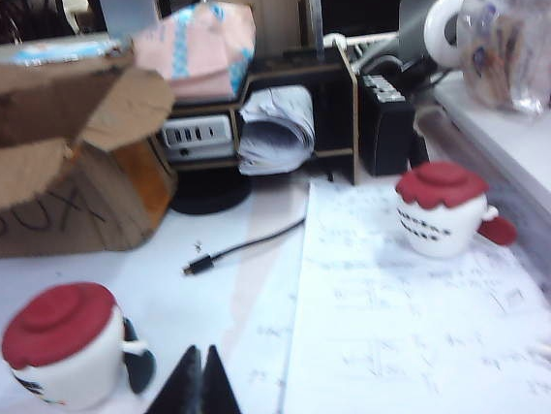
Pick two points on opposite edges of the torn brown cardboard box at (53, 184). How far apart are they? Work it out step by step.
Actual size ≈ 18.9 cm
Opposite edges: (51, 64), (55, 253)
Apparent size = sqrt((55 - 51)^2 + (253 - 64)^2) = 189 px
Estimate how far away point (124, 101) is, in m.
0.369
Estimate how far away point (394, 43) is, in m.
0.679
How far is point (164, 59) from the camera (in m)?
0.454
